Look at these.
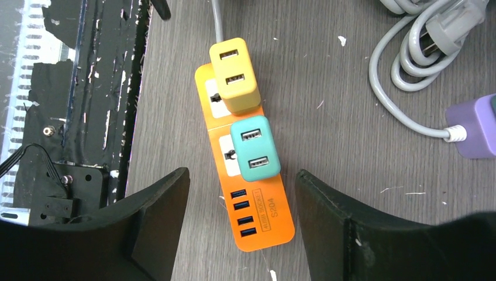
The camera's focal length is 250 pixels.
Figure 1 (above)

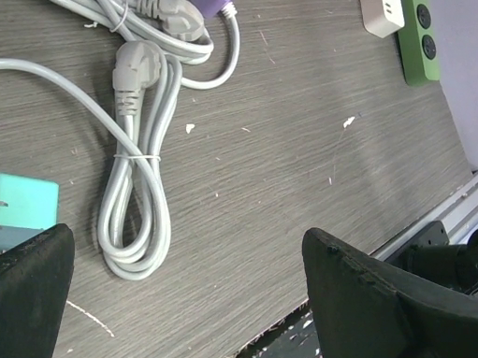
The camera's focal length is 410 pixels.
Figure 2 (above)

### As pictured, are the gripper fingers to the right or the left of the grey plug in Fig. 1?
left

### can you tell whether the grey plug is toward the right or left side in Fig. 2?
left

